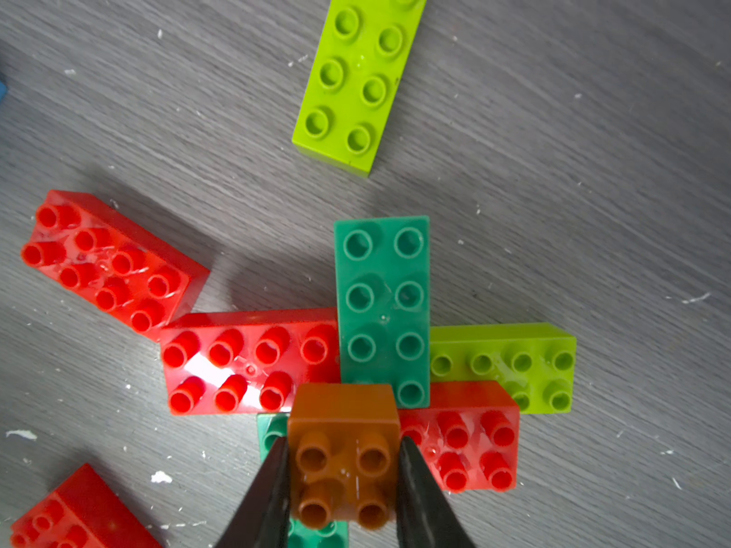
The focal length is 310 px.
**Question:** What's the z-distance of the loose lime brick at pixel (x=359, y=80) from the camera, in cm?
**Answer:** 11.1 cm

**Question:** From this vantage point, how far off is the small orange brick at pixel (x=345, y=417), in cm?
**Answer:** 8.2 cm

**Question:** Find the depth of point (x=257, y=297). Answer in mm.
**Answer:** 143 mm

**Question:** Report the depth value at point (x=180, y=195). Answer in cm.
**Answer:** 13.5 cm

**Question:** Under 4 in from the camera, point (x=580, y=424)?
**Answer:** Nope

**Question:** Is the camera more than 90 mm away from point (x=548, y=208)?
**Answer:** Yep

